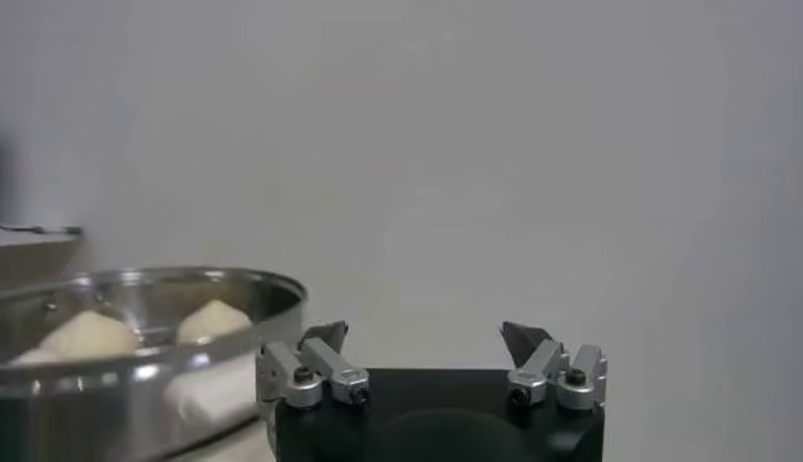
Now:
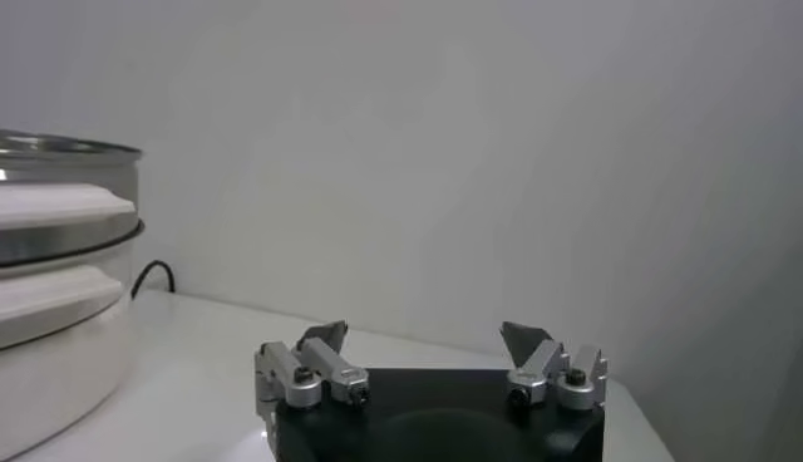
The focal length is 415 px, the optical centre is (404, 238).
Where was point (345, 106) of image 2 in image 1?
[499, 210]
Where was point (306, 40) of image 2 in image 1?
[456, 149]
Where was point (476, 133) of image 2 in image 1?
[656, 233]
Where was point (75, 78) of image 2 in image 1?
[253, 200]
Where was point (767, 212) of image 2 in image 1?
out of view
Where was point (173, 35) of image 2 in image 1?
[332, 156]
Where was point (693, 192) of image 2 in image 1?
out of view
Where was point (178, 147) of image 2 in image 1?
[336, 256]
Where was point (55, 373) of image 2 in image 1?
out of view
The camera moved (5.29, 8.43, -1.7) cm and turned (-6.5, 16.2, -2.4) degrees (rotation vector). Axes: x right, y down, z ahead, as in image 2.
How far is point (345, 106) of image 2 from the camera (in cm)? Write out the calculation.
Same point in image 1: (499, 210)
Lens distortion: small
Corrected for the turn = (499, 210) rotated by (6.5, -16.2, 2.4) degrees = (382, 165)
Parallax in y = 165 − 106 = 59 px
Pixels from centre = 165 − 238 = -73 px
Depth = (focal length × move down − pixels from centre × move ahead) / parallax = (415 × 8.43 − (-73) × (-1.7)) / 59 = (3498.45 − 124.1) / 59 = 3374.35 / 59 = 57.2 cm
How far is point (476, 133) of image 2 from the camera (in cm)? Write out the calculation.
Same point in image 1: (656, 233)
Lens distortion: small
Corrected for the turn = (656, 233) rotated by (6.5, -16.2, 2.4) degrees = (518, 196)
Parallax in y = 196 − 133 = 63 px
Pixels from centre = 196 − 238 = -42 px
Depth = (focal length × move down − pixels from centre × move ahead) / parallax = (415 × 8.43 − (-42) × (-1.7)) / 63 = (3498.45 − 71.4) / 63 = 3427.05 / 63 = 54.4 cm
